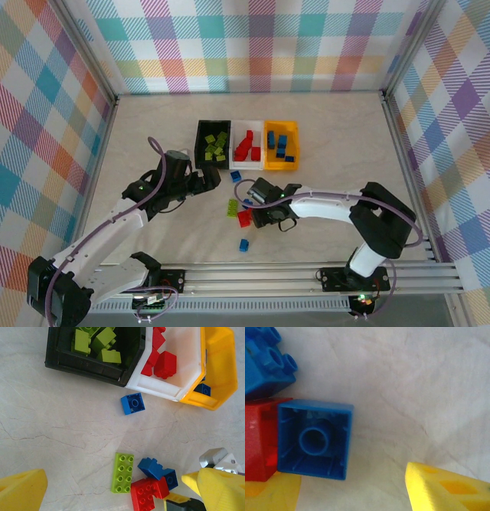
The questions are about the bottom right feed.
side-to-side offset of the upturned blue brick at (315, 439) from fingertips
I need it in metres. Laterally, the upturned blue brick at (315, 439) lies away from the gripper tips by 0.019 metres left.
